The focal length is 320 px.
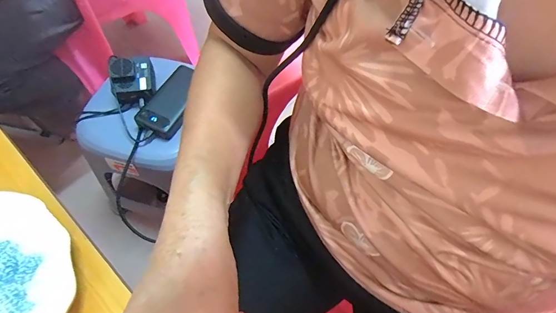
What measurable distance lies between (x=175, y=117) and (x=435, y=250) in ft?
1.596

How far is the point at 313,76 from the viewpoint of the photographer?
0.781 ft

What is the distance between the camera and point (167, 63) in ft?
2.236

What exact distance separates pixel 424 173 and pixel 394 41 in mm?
90

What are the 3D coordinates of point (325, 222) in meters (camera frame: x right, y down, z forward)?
(0.046, 0.063, 0.307)

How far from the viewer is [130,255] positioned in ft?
2.626

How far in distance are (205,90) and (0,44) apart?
0.509 meters

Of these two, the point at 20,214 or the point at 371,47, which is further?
the point at 20,214

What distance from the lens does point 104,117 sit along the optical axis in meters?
0.606

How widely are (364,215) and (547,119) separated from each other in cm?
13.6

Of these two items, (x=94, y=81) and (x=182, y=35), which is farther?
(x=182, y=35)

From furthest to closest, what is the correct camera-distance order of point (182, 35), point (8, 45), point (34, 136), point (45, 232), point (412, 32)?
point (182, 35) > point (34, 136) > point (8, 45) > point (45, 232) > point (412, 32)

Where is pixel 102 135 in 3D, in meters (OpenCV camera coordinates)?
(-0.334, -0.041, 0.606)

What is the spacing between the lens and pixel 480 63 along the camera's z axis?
0.137m

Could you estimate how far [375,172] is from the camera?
0.802ft

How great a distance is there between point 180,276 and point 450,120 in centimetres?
17.1

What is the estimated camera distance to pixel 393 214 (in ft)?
0.789

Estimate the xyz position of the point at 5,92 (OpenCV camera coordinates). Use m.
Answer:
(-0.523, -0.123, 0.612)

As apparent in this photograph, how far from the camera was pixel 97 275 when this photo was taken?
0.276m

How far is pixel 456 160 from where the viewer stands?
0.194m

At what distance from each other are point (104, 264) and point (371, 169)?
9.57 inches

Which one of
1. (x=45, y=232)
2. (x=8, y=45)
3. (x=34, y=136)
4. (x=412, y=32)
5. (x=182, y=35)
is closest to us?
(x=412, y=32)
